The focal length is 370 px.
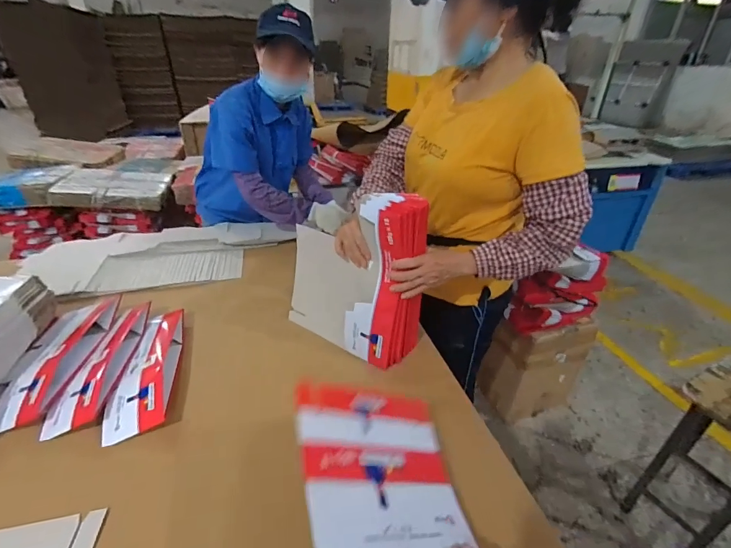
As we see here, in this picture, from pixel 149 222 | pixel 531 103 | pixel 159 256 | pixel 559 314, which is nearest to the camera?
pixel 531 103

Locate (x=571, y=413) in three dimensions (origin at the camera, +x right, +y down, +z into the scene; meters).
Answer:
(0.868, 0.590, 1.556)

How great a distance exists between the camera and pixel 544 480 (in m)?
1.29

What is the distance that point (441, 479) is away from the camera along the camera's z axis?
534 millimetres

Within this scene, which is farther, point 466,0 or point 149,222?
point 149,222

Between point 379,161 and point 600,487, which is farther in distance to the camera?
point 600,487

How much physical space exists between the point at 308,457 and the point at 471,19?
76.3cm

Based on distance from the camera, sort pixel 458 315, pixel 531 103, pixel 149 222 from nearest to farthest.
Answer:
pixel 531 103 → pixel 458 315 → pixel 149 222

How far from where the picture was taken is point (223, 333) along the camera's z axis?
883 mm

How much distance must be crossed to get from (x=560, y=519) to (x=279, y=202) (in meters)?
1.39

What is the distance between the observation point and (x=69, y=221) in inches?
86.36

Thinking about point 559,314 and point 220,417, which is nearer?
point 220,417

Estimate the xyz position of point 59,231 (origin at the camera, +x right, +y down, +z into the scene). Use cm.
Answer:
(-183.4, -25.4, 221.2)

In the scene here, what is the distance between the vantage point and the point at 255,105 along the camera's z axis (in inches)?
45.32

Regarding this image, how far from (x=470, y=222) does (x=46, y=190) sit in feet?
7.51

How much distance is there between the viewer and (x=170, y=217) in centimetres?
240.0

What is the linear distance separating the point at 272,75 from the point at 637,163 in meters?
2.27

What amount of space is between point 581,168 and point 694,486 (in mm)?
1377

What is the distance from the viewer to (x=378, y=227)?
0.67 metres

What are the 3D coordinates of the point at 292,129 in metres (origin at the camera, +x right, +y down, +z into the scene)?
(-0.255, -0.508, 1.297)

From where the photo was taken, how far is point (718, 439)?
1321 millimetres

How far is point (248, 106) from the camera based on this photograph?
1.14 m
